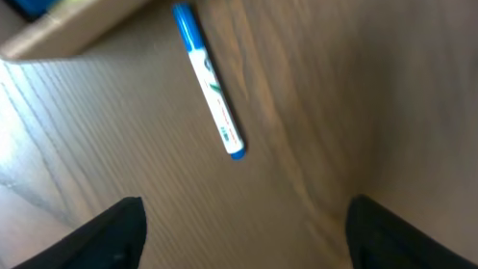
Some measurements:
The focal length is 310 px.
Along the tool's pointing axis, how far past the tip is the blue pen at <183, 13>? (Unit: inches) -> approx. 7.3in
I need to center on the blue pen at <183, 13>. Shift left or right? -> left
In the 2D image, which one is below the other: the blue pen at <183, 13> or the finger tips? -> the finger tips
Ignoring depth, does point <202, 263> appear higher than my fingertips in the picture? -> no
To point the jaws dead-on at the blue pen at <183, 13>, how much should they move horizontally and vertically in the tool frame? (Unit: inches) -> 2.0in to the left, then 1.3in up
